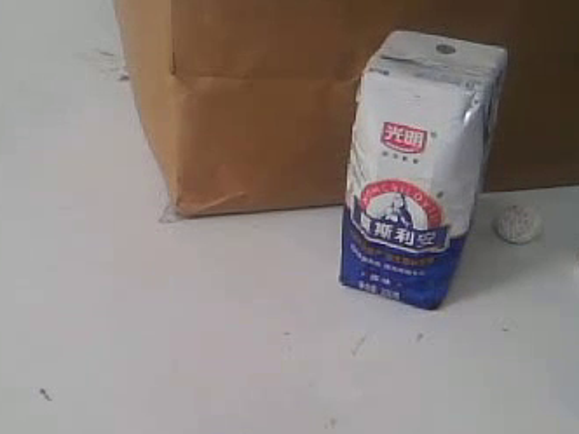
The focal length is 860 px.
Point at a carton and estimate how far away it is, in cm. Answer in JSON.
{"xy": [424, 168], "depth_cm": 31.8}
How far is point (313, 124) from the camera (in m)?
0.381
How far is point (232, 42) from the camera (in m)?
0.347
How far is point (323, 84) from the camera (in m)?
0.367
